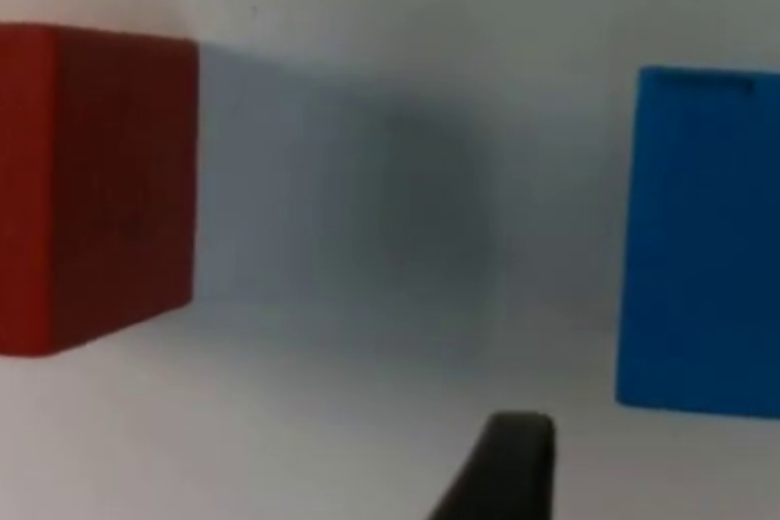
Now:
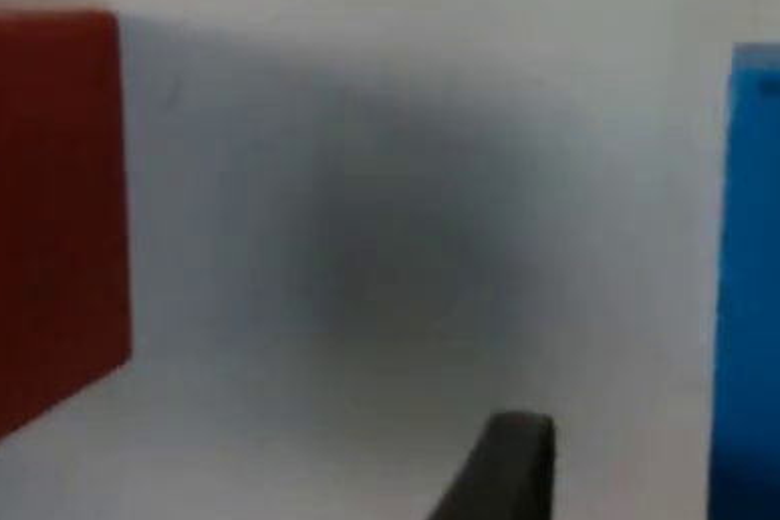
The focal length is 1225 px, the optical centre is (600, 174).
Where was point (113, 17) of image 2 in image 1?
[195, 42]
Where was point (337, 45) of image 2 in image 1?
[364, 68]
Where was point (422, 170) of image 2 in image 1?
[424, 162]
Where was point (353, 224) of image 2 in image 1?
[370, 203]
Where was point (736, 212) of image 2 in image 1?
[641, 162]
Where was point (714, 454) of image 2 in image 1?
[623, 326]
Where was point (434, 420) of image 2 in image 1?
[426, 354]
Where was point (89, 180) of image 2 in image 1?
[178, 160]
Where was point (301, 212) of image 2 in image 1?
[331, 193]
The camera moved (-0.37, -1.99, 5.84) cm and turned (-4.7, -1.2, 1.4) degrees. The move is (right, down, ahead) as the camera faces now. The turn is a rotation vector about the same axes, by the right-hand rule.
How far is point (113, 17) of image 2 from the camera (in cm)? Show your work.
Same point in image 1: (195, 42)
Lens distortion: small
Without the rotation = (195, 42) rotated by (4.7, 1.2, -1.4) degrees = (214, -50)
Shift in x = 214 - 113 = 101 px
Pixels from centre = 214 - 600 = -386 px
Depth = (focal length * move right - pixels from centre * move ahead) / shift = (1225 * (-0.37) - (-386) * 5.84) / 101 = (-453.25 - (-2254.24)) / 101 = 1800.99 / 101 = 17.8 cm
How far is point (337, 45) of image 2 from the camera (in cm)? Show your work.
Same point in image 1: (364, 68)
Lens distortion: small
Without the rotation = (364, 68) rotated by (4.7, 1.2, -1.4) degrees = (384, -28)
Shift in y = -28 - 45 = -73 px
Pixels from centre = -28 - 174 = -202 px
Depth = (focal length * move down - pixels from centre * move ahead) / shift = (1225 * (-1.99) - (-202) * 5.84) / (-73) = (-2437.75 - (-1179.68)) / (-73) = -1258.07 / (-73) = 17.2 cm
